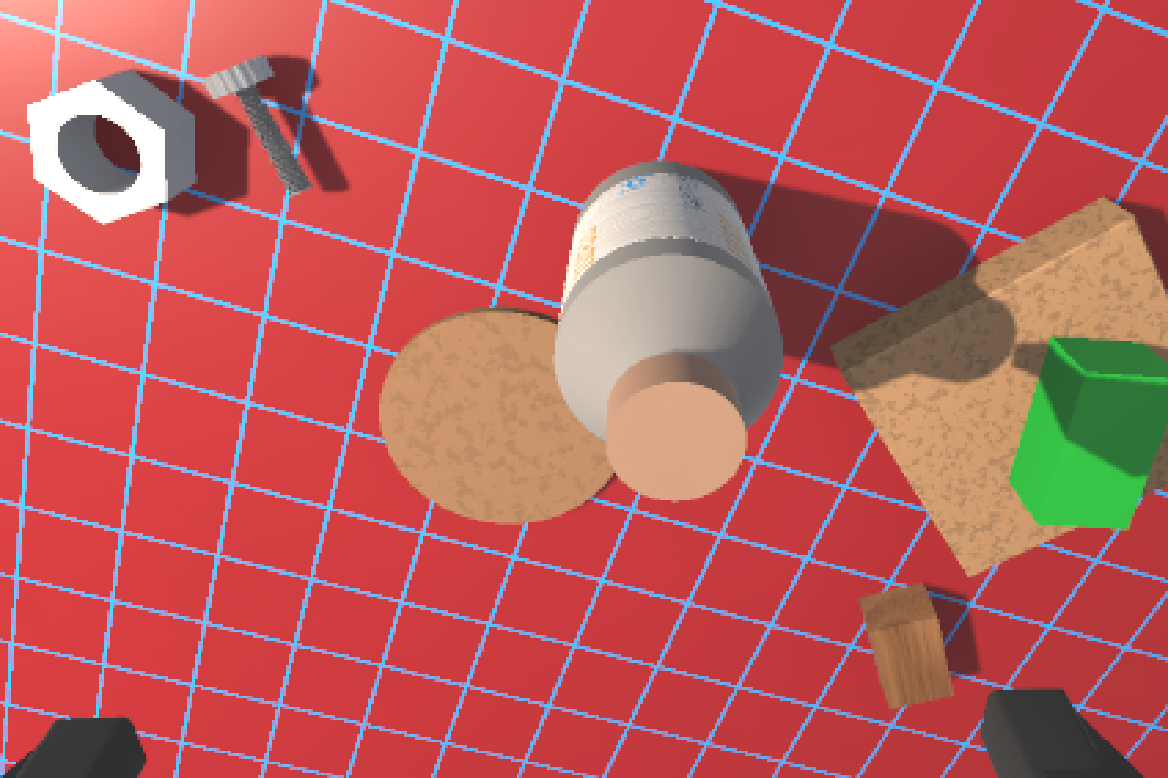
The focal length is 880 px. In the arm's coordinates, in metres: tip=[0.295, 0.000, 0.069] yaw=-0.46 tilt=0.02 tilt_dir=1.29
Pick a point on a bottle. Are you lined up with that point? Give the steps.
Bottle: pixel (666, 331)
Where the gripper would land: (597, 300)
Error right in the picture ≈ 0.016 m
Error up in the picture ≈ -0.002 m
Picture right, in the arm's axes = (cos(yaw), sin(yaw)) = (cos(-0.46), sin(-0.46)) = (0.896, -0.444)
Picture up, in the arm's axes = (-sin(yaw), cos(yaw)) = (0.444, 0.896)
Move = error right * picture right + error up * picture up = 0.016 * (0.896, -0.444) + (-0.002) * (0.444, 0.896) = (0.013, -0.009) m
Goal = tip + move = (0.295, 0.000) + (0.013, -0.009) = (0.308, -0.009) m
Distance to move = sqrt(0.013^2 + (-0.009)^2) = 0.016 m
Lined up (within 0.02 m)? 0.016 < 0.02, so yes
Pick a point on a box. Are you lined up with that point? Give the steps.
Box: pixel (987, 367)
Where the gripper would land: (597, 300)
Error right in the picture ≈ 0.126 m
Error up in the picture ≈ -0.058 m
Picture right, in the arm's axes = (cos(yaw), sin(yaw)) = (cos(-0.46), sin(-0.46)) = (0.896, -0.444)
Picture up, in the arm's axes = (-sin(yaw), cos(yaw)) = (0.444, 0.896)
Move = error right * picture right + error up * picture up = 0.126 * (0.896, -0.444) + (-0.058) * (0.444, 0.896) = (0.087, -0.108) m
Goal = tip + move = (0.295, 0.000) + (0.087, -0.108) = (0.382, -0.108) m
Distance to move = sqrt(0.087^2 + (-0.108)^2) = 0.139 m
Lined up (within 0.02 m)? 0.139 >= 0.02, so no
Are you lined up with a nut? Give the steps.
Nut: pixel (83, 160)
Where the gripper would land: (597, 300)
Error right in the picture ≈ -0.161 m
Error up in the picture ≈ 0.017 m
Picture right, in the arm's axes = (cos(yaw), sin(yaw)) = (cos(-0.46), sin(-0.46)) = (0.896, -0.444)
Picture up, in the arm's axes = (-sin(yaw), cos(yaw)) = (0.444, 0.896)
Move = error right * picture right + error up * picture up = -0.161 * (0.896, -0.444) + 0.017 * (0.444, 0.896) = (-0.137, 0.087) m
Goal = tip + move = (0.295, 0.000) + (-0.137, 0.087) = (0.158, 0.087) m
Distance to move = sqrt((-0.137)^2 + 0.087^2) = 0.162 m
Lined up (within 0.02 m)? 0.162 >= 0.02, so no
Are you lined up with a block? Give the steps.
Block: pixel (1092, 432)
Where the gripper would land: (597, 300)
Error right in the picture ≈ 0.151 m
Error up in the picture ≈ -0.069 m
Picture right, in the arm's axes = (cos(yaw), sin(yaw)) = (cos(-0.46), sin(-0.46)) = (0.896, -0.444)
Picture up, in the arm's axes = (-sin(yaw), cos(yaw)) = (0.444, 0.896)
Move = error right * picture right + error up * picture up = 0.151 * (0.896, -0.444) + (-0.069) * (0.444, 0.896) = (0.105, -0.129) m
Goal = tip + move = (0.295, 0.000) + (0.105, -0.129) = (0.400, -0.129) m
Distance to move = sqrt(0.105^2 + (-0.129)^2) = 0.166 m
Lined up (within 0.02 m)? 0.166 >= 0.02, so no
